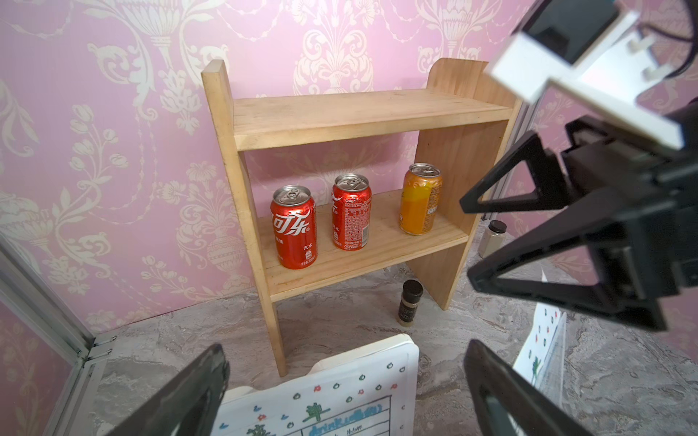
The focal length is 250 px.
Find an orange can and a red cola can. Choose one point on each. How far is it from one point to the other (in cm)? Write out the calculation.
Orange can: pixel (422, 184), depth ~ 40.3 cm
Red cola can: pixel (292, 203), depth ~ 33.1 cm
Difference across the image ~ 20.2 cm
Depth difference = 40.3 - 33.1 = 7.2 cm
Distance = sqrt(difference across the image**2 + depth difference**2) = sqrt(20.2**2 + 7.2**2) = 21.4 cm
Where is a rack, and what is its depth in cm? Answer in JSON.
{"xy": [464, 112], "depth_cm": 32.2}
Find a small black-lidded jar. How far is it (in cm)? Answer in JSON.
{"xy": [413, 289], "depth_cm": 50.5}
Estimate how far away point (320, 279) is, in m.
0.375
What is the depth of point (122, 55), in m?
0.359
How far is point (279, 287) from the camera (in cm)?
36.2
